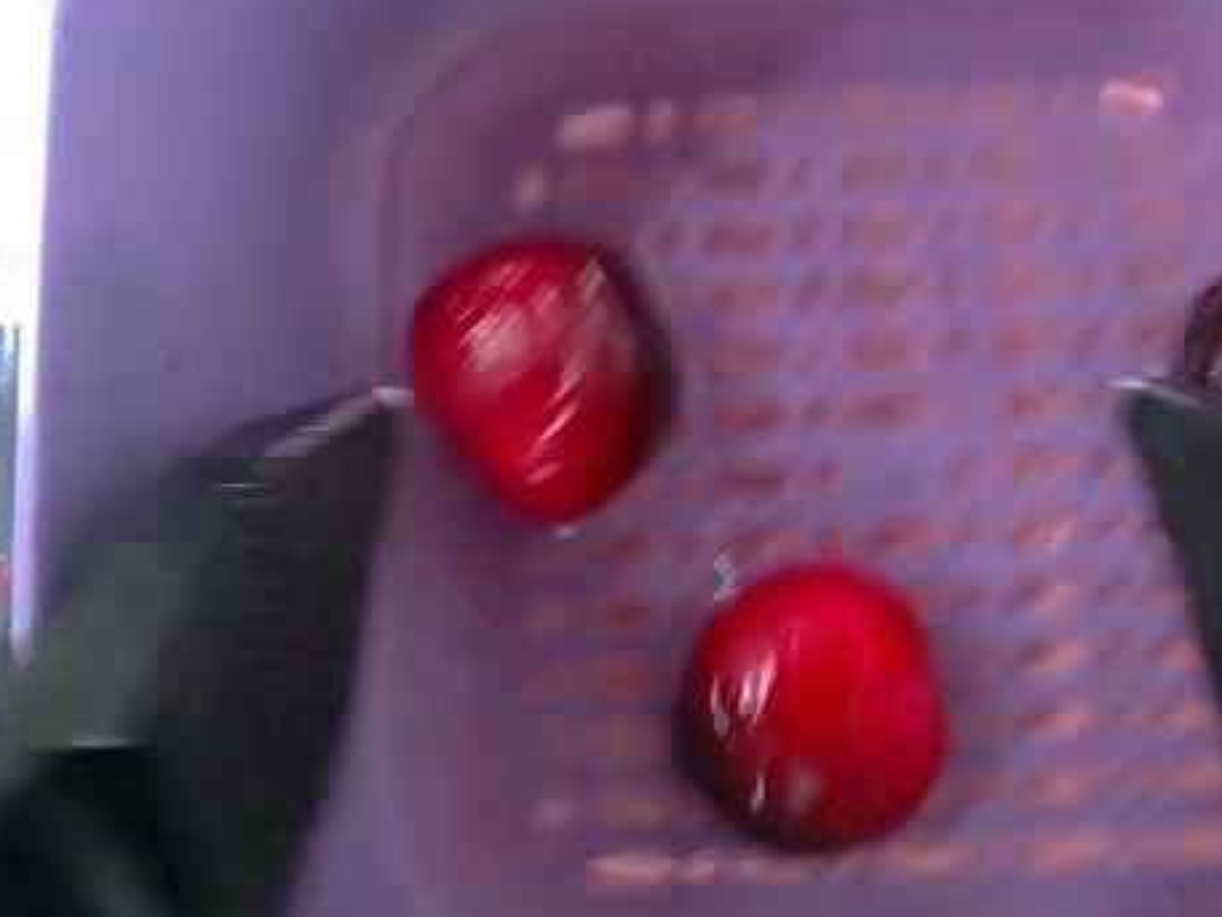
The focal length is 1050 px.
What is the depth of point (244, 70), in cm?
9.8
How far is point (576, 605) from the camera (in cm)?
12.7
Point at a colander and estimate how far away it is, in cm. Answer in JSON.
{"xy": [942, 22], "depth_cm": 13.4}
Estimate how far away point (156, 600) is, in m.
0.063
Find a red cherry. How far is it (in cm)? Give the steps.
Position in the image: (811, 704)
Opposite edges: (788, 571), (834, 845)
Apparent size = √((834 − 788)² + (845 − 571)²) = 278 px
True size ≈ 2.9 cm
Depth = focal length × true size ÷ apparent size = 1050 × 2.9 ÷ 278 = 11.0 cm
